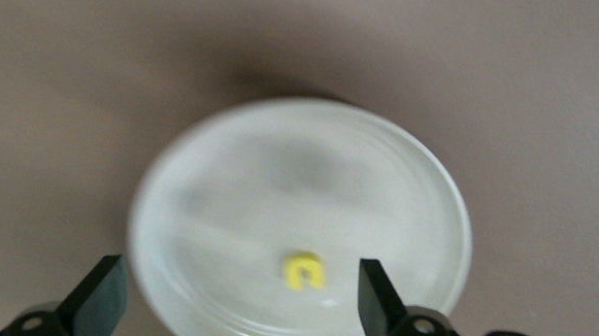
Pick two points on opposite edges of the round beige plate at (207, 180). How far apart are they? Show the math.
Actual span ≈ 19.7 cm
Edges: (129, 232), (470, 232)
Span in the image = 470 − 129 = 341 px
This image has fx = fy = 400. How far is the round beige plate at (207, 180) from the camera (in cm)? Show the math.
Depth = focal length × actual span / span in the image = 400 × 19.7 / 341 = 23.1 cm
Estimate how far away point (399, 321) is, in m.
0.111
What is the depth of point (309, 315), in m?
0.275
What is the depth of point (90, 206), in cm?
25.9
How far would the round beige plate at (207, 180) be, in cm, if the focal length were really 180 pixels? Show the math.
Depth = focal length × actual span / span in the image = 180 × 19.7 / 341 = 10.4 cm
